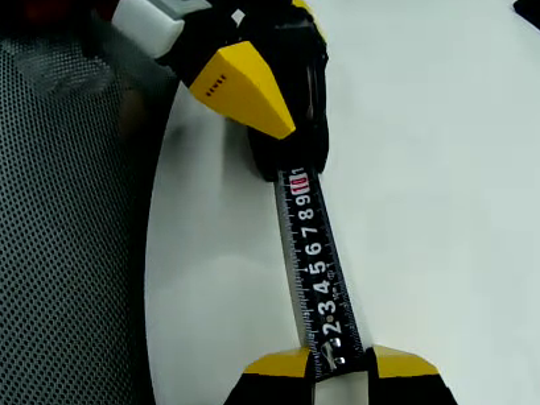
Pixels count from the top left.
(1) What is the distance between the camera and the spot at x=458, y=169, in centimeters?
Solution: 15.0 centimeters.
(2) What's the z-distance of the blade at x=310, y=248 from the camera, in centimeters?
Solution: 13.6 centimeters.
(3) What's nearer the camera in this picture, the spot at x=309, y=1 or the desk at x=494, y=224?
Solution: The desk at x=494, y=224.
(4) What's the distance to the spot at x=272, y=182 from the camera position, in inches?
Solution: 6.8 inches.
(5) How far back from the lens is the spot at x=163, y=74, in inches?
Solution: 10.0 inches.
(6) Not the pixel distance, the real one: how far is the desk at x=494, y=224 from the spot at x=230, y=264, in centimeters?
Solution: 15.8 centimeters.
